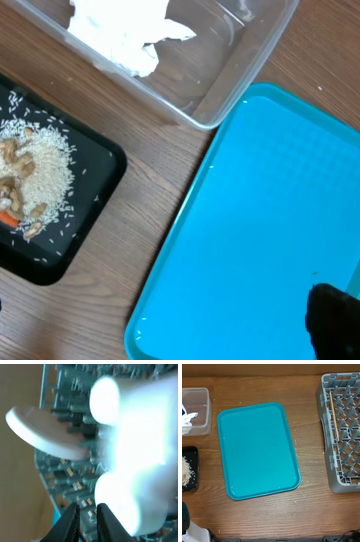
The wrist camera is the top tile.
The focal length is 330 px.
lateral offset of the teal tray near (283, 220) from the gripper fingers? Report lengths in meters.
right by 0.181
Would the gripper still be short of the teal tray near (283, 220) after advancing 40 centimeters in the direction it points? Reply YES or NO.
NO.
